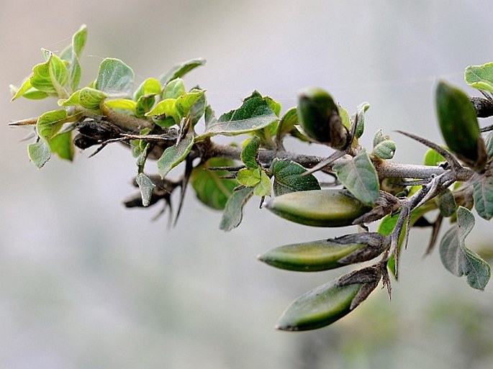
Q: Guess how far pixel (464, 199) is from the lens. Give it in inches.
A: I'd say 6.3 inches.
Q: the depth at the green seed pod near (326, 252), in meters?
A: Somewhere near 0.131 meters.
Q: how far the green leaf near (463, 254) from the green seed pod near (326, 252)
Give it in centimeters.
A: I'd say 3.2 centimeters.
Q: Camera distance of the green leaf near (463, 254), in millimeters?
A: The green leaf near (463, 254) sits about 148 millimeters away.
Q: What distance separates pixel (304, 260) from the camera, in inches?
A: I'd estimate 5.1 inches.
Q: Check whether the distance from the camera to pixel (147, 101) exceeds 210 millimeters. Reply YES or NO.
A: NO.
